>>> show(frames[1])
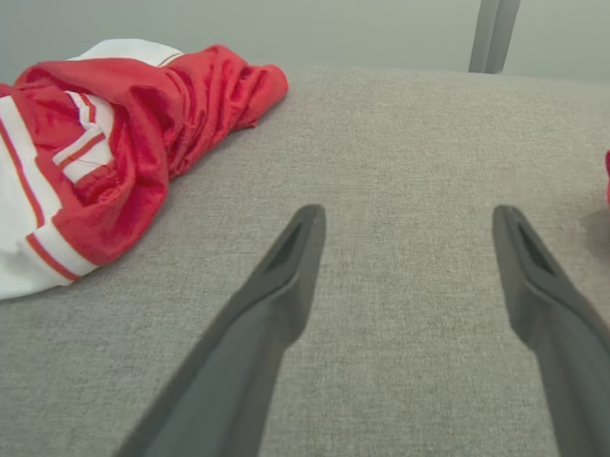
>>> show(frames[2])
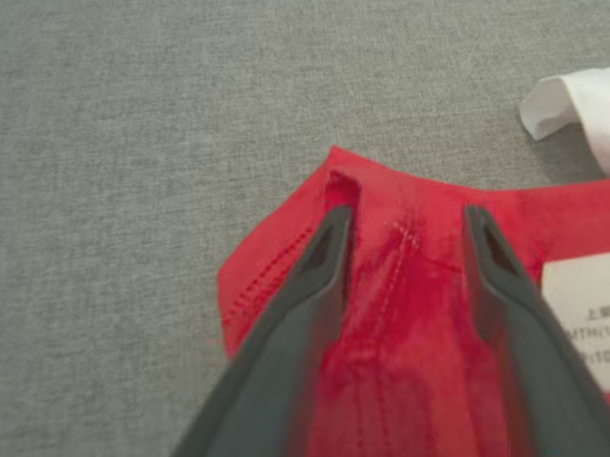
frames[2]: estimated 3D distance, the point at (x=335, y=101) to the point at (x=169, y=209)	0.06m
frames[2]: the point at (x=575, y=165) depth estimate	0.12m
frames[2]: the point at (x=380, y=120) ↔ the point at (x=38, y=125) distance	0.11m
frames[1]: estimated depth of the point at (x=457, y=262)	0.22m
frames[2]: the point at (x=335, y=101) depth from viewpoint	0.14m
